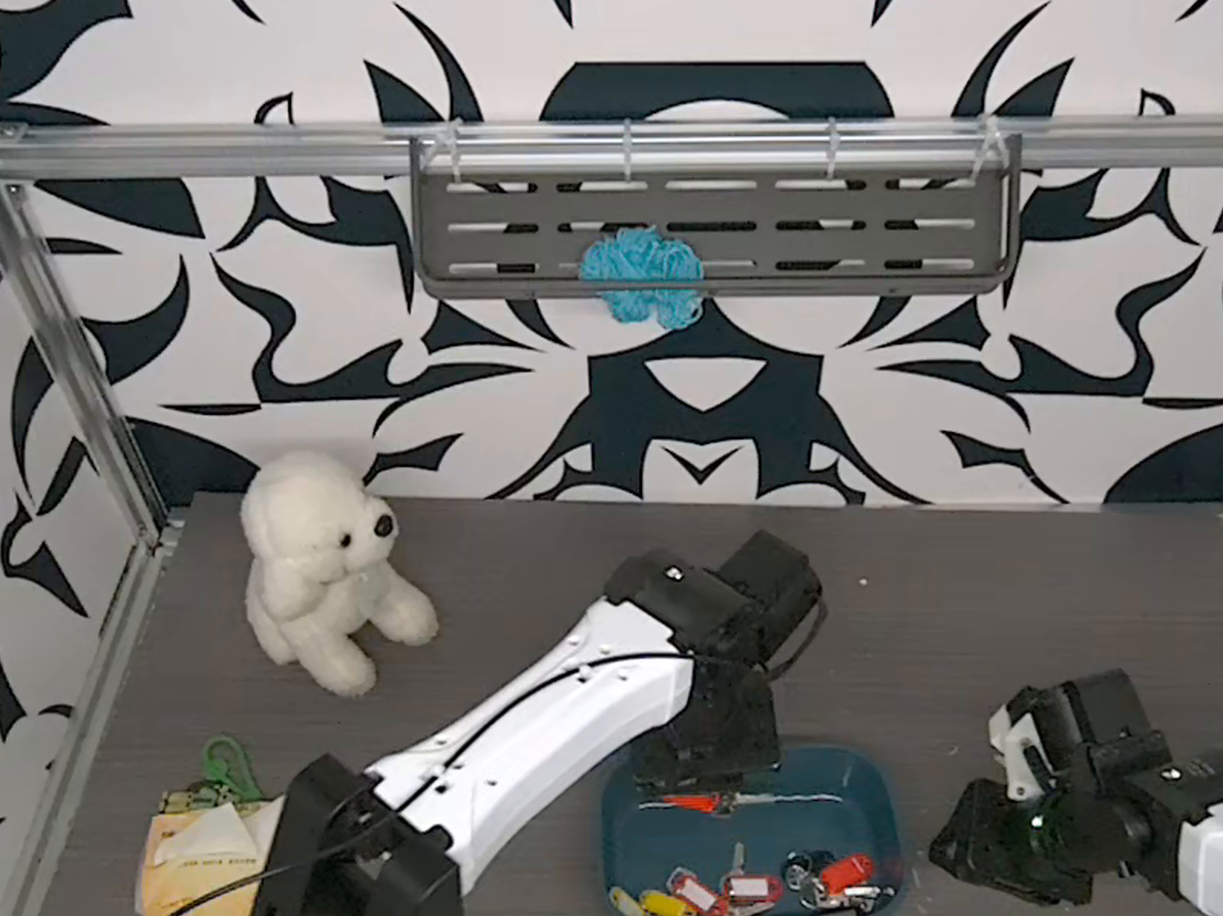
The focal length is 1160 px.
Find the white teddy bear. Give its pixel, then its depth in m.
(322, 579), 0.979 m
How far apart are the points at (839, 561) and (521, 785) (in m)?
0.79
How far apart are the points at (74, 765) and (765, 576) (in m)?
0.73
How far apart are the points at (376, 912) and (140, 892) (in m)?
0.51
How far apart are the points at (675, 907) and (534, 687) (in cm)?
41.6
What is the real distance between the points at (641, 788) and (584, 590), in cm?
19.4
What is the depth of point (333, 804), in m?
0.52
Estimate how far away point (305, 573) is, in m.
0.97
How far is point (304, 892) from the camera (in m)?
0.53
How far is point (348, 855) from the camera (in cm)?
57.7
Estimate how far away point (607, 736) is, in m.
0.59
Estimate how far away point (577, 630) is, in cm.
61.5
